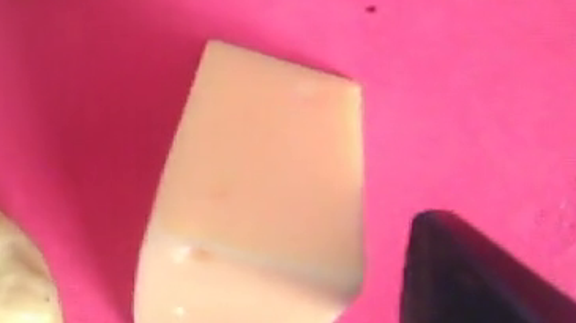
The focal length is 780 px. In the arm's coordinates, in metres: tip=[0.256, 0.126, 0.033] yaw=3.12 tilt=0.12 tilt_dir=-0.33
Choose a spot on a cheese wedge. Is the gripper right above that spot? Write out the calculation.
Cheese wedge: pixel (258, 197)
Spot straight below the gripper: (194, 263)
Gap right in the picture ≈ 0.009 m
Gap up in the picture ≈ 0.008 m
Picture right, in the arm's axes = (cos(yaw), sin(yaw)) = (cos(3.12), sin(3.12)) = (-1.000, 0.022)
Picture up, in the arm's axes = (-sin(yaw), cos(yaw)) = (-0.022, -1.000)
Move = gap right × picture right + gap up × picture up = 0.009 × (-1.000, 0.022) + 0.008 × (-0.022, -1.000) = (-0.009, -0.008) m
New position = tip + move = (0.256, 0.126) + (-0.009, -0.008) = (0.247, 0.118) m
Distance to move = √((-0.009)² + (-0.008)²) = 0.012 m
Lined up (within 0.02 m)? 0.012 < 0.02, so yes
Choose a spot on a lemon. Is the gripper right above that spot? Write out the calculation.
Lemon: pixel (11, 322)
Spot straight below the gripper: (194, 263)
Gap right in the picture ≈ -0.033 m
Gap up in the picture ≈ -0.021 m
Picture right, in the arm's axes = (cos(yaw), sin(yaw)) = (cos(3.12), sin(3.12)) = (-1.000, 0.022)
Picture up, in the arm's axes = (-sin(yaw), cos(yaw)) = (-0.022, -1.000)
Move = gap right × picture right + gap up × picture up = -0.033 × (-1.000, 0.022) + (-0.021) × (-0.022, -1.000) = (0.033, 0.020) m
New position = tip + move = (0.256, 0.126) + (0.033, 0.020) = (0.289, 0.146) m
Distance to move = √(0.033² + 0.020²) = 0.039 m
Lined up (within 0.02 m)? 0.039 ≥ 0.02, so no
